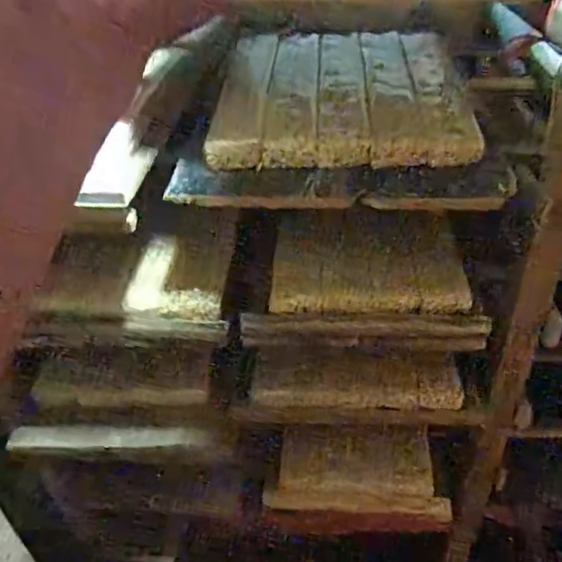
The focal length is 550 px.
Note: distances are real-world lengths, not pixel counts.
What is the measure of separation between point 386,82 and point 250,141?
224mm

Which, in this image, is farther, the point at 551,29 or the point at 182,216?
the point at 182,216

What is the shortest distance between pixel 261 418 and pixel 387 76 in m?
0.55

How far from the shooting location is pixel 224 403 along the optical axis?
89.8 centimetres

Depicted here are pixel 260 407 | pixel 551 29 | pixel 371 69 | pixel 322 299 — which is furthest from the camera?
pixel 260 407

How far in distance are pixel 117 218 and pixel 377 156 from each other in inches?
11.52

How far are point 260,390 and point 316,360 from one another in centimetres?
10.2

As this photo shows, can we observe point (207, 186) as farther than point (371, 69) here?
No

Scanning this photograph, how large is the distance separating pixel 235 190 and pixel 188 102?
0.17 metres

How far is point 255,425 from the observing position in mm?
891

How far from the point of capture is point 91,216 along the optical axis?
0.56m

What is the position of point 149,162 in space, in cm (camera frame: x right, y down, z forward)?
(-14.7, -13.3, 64.5)

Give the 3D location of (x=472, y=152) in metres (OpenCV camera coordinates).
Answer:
(0.222, -0.147, 0.622)

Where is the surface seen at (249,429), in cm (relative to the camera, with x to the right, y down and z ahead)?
(-5.0, 24.5, 89.5)

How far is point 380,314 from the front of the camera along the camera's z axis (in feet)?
2.31

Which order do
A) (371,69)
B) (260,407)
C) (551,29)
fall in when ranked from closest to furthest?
(551,29) → (371,69) → (260,407)

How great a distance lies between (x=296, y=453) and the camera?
35.65 inches

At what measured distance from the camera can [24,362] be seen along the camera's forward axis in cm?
82.3

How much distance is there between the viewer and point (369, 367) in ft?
2.81

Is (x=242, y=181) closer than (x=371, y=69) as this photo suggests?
Yes

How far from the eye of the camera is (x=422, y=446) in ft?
3.00

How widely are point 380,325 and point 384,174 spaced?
198mm

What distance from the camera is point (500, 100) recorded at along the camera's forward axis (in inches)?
26.89
